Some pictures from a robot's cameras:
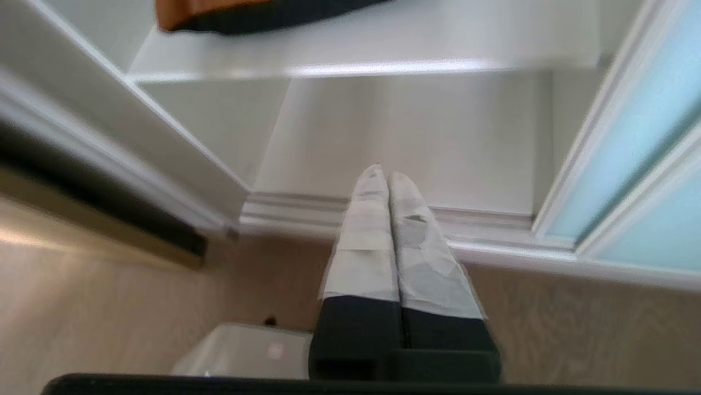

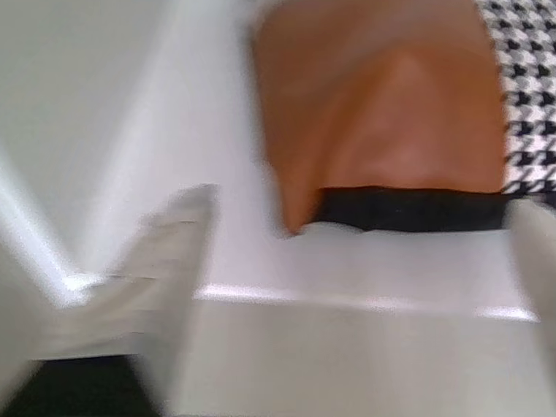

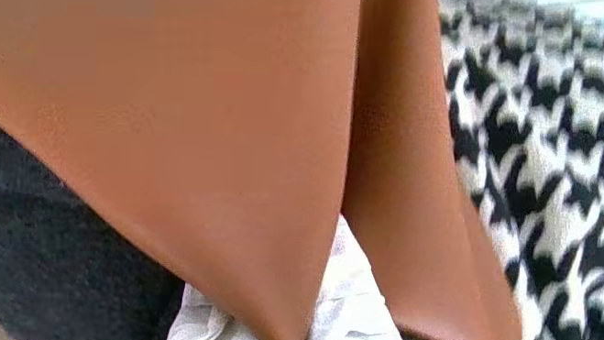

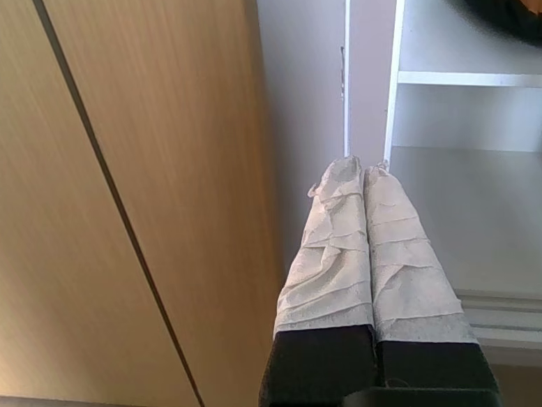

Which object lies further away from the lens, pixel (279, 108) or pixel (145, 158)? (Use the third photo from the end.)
pixel (145, 158)
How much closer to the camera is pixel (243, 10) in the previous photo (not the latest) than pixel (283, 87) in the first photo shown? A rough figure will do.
36 inches
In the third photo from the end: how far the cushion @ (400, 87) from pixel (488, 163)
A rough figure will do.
3 inches
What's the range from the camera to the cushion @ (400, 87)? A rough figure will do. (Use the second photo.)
12 inches
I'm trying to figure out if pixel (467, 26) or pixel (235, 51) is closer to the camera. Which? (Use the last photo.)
pixel (235, 51)
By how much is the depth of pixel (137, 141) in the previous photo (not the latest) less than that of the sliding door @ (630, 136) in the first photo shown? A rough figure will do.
11 inches
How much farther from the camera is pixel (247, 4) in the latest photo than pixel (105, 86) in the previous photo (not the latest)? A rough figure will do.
9 inches
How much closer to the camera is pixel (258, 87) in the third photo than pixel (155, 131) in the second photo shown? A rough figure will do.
12 inches
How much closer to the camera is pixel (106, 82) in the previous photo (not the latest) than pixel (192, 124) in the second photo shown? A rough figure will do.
12 inches
